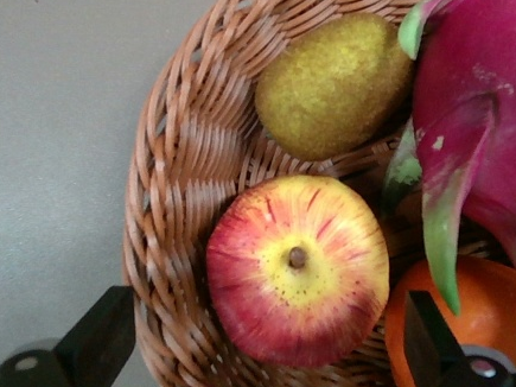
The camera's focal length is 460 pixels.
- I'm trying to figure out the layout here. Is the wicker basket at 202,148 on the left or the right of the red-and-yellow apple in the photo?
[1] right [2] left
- 2
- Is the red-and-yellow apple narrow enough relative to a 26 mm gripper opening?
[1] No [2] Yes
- 1
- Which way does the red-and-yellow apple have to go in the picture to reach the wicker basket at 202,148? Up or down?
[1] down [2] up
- 2
